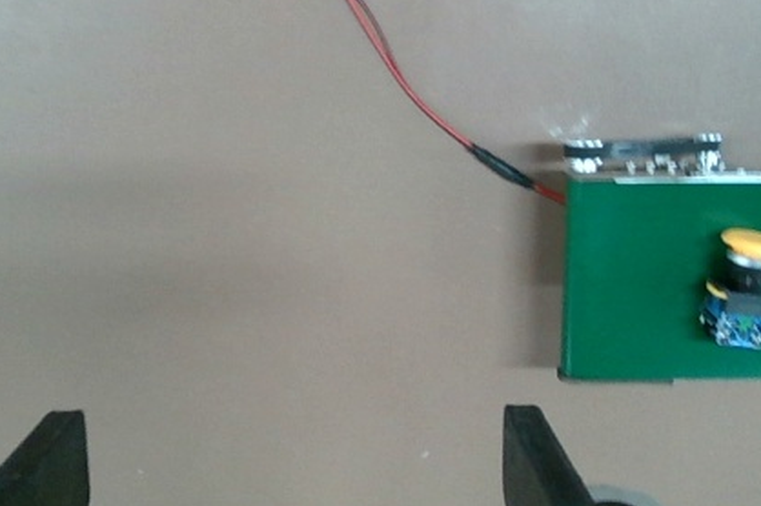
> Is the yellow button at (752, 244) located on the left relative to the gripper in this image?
No
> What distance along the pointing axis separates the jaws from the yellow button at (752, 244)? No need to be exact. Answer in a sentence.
Counting only the direction the gripper points, the yellow button at (752, 244) is ahead of the jaw tips by 13 in.
